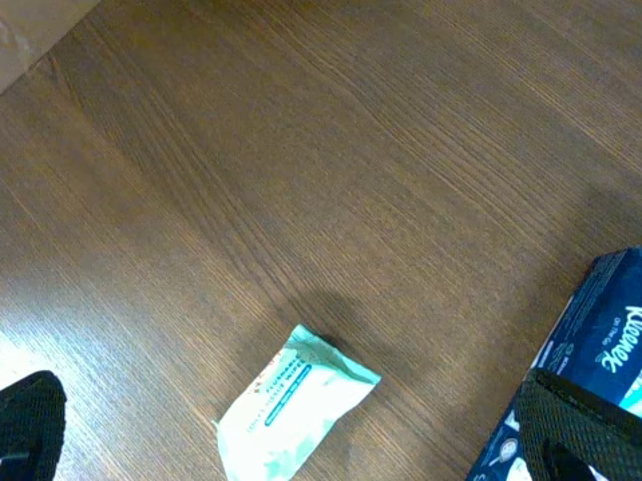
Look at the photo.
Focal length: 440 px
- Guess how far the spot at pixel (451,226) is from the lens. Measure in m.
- around 0.349 metres
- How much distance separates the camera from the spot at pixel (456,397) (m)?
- around 0.322 metres
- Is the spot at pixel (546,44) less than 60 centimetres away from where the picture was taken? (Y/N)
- Y
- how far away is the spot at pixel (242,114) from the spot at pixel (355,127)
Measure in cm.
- around 10.1 centimetres
